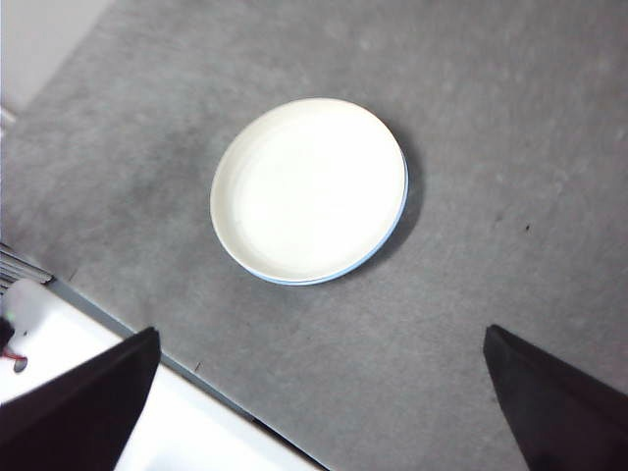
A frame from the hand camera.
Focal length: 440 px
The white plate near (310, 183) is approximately 19.8 cm in width.
